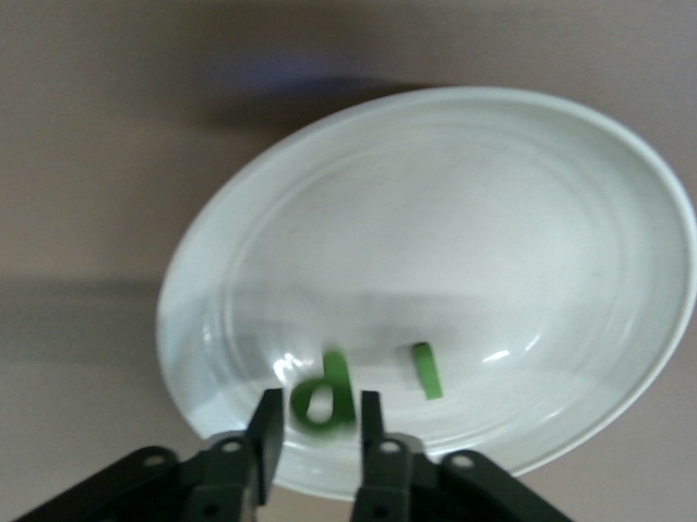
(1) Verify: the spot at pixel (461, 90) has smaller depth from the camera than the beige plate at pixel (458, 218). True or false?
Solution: true
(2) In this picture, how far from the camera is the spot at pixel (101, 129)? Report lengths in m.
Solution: Roughly 0.131 m from the viewpoint.
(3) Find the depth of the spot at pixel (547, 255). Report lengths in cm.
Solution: I'd estimate 16.3 cm.
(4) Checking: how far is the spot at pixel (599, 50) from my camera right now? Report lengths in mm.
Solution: Maybe 129 mm.
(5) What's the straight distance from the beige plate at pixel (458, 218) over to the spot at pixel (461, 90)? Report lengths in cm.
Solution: The distance is about 5.0 cm.
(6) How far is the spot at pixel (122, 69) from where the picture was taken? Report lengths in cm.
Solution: Somewhere near 12.3 cm.
